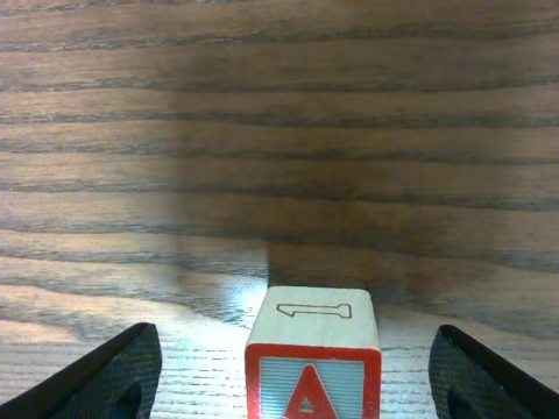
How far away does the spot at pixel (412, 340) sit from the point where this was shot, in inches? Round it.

Roughly 4 inches

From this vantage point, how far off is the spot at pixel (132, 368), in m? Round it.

Roughly 0.08 metres

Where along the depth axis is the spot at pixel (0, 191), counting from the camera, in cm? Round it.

Roughly 12 centimetres

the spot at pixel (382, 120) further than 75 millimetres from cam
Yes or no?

Yes

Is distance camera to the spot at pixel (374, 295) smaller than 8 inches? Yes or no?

Yes

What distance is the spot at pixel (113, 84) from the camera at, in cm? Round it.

Roughly 11 centimetres

